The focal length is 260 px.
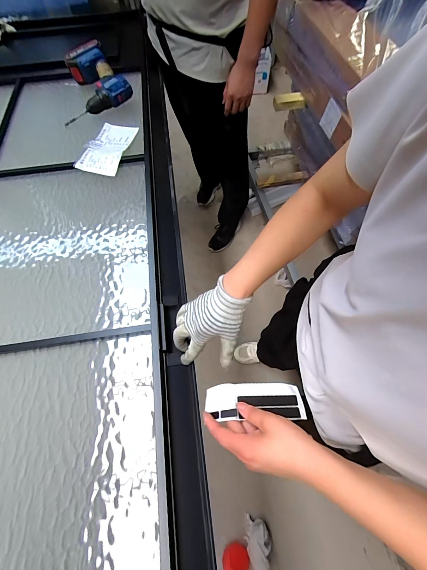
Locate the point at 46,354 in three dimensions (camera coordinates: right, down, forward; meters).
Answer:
(-0.293, 0.122, 0.460)

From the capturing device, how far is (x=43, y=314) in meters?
0.497

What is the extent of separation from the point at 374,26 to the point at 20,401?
151.0 cm

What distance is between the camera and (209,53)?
0.818 metres

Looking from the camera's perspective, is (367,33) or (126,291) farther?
(367,33)

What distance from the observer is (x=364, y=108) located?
0.898 ft

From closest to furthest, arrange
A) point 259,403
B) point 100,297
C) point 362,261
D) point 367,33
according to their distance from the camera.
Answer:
point 362,261, point 259,403, point 100,297, point 367,33

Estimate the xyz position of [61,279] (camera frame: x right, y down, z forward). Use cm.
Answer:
(-30.3, -1.1, 52.3)

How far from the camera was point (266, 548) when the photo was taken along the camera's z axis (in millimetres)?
932

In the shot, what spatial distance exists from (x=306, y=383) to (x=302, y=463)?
0.148 meters

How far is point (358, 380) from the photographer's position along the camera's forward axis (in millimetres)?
272

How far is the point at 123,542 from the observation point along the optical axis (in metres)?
0.343

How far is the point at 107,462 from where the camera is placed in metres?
0.385

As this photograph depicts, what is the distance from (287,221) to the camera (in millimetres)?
371

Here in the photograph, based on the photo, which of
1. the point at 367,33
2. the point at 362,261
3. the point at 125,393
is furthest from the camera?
the point at 367,33

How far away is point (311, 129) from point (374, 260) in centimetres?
131.1

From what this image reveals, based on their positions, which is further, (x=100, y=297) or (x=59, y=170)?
(x=59, y=170)

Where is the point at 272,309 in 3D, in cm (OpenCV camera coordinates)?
(29.2, 12.2, 128.3)

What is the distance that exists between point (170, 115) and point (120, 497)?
8.182 ft

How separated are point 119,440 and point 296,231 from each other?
16.01 inches

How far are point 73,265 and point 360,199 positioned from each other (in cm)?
52.4

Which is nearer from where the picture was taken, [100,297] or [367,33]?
[100,297]

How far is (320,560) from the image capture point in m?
1.015
